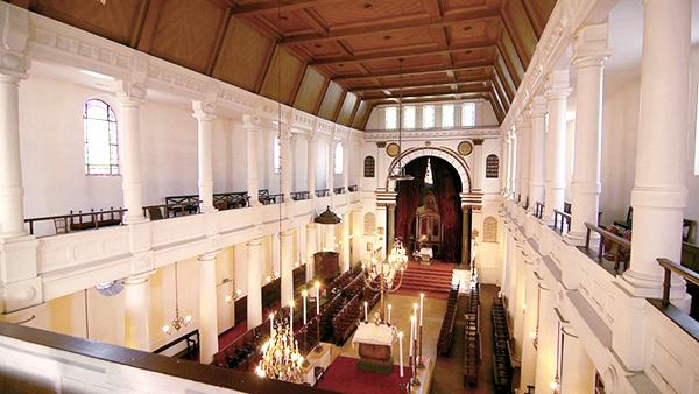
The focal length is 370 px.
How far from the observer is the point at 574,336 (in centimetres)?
491

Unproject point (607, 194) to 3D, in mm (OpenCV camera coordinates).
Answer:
(7715, -87, 11195)

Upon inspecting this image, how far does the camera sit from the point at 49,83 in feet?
28.1

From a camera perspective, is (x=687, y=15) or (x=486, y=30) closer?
(x=687, y=15)

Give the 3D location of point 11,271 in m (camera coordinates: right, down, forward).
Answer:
(-4.91, 1.07, 5.44)

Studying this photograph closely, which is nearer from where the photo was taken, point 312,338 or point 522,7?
point 522,7

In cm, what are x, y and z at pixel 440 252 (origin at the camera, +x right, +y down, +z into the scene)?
(524, 317, 2147)

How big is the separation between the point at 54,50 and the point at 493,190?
18127 mm

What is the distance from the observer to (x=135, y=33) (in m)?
7.17

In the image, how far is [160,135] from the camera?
37.6 ft

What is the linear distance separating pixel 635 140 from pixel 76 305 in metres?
14.3

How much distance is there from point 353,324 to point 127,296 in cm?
776

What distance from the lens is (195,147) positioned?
1295 cm

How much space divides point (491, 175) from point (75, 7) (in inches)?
701

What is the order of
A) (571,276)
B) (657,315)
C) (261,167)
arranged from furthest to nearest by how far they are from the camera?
(261,167) > (571,276) > (657,315)

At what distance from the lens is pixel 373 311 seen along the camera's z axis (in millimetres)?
15398

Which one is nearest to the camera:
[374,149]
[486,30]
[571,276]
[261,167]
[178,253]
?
[571,276]

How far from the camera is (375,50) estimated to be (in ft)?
40.0

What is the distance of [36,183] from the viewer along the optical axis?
843 centimetres

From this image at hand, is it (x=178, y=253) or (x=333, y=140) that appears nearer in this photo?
(x=178, y=253)

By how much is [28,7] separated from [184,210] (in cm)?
620

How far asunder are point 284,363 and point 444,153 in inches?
627

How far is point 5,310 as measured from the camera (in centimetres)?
538
